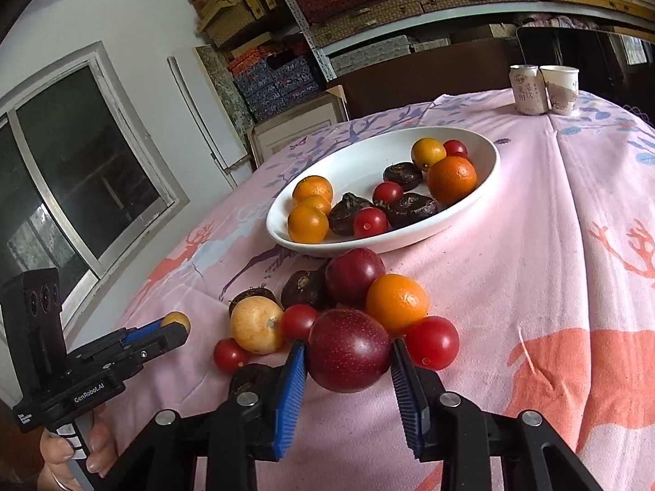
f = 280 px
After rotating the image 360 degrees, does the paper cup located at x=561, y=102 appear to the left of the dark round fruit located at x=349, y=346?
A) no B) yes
A) no

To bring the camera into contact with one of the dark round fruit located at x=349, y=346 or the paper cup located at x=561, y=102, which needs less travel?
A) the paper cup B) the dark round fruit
B) the dark round fruit

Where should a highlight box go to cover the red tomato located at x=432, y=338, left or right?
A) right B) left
A) right

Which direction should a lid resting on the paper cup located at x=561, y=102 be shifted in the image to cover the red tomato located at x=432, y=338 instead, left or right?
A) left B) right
A) left

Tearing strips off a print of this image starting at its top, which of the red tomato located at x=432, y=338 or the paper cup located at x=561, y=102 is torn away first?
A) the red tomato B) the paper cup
B) the paper cup

